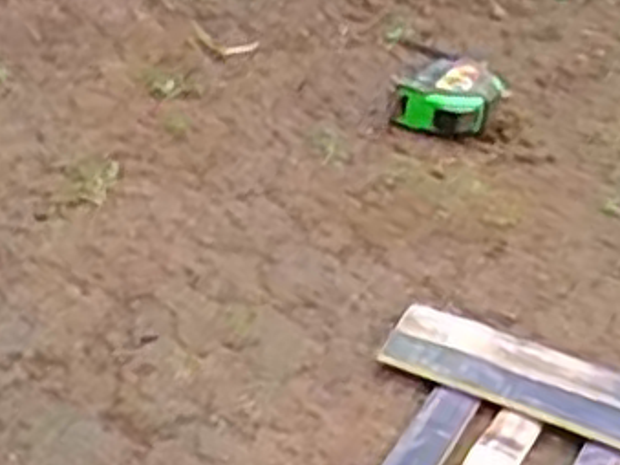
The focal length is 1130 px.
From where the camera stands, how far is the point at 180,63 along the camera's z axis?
0.956 metres

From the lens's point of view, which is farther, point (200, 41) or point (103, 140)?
point (200, 41)

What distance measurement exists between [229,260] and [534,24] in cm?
48.1

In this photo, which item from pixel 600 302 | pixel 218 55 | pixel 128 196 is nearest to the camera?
pixel 600 302

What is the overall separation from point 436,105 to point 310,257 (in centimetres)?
20.0

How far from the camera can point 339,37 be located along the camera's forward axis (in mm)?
1002

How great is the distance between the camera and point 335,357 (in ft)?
2.134

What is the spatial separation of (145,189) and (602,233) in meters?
0.317

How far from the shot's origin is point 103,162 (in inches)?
32.07

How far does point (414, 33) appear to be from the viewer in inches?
40.05

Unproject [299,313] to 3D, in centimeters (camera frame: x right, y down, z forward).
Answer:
(-0.7, 4.9, 68.1)

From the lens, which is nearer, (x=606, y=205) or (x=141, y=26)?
(x=606, y=205)

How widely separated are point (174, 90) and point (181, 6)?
17.2cm

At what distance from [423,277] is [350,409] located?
0.132 m

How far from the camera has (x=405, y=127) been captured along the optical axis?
0.866m

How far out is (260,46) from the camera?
0.999 metres

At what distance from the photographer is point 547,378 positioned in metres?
0.623

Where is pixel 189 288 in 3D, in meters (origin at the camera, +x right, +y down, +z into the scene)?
(-0.074, 0.034, 0.700)

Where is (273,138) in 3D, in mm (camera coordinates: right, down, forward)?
(-27, -71, 854)

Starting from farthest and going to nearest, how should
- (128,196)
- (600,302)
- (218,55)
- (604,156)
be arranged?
(218,55) → (604,156) → (128,196) → (600,302)

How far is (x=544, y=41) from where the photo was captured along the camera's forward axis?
1.054 metres

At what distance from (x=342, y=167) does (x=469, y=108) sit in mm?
110

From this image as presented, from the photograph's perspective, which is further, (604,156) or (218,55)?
(218,55)
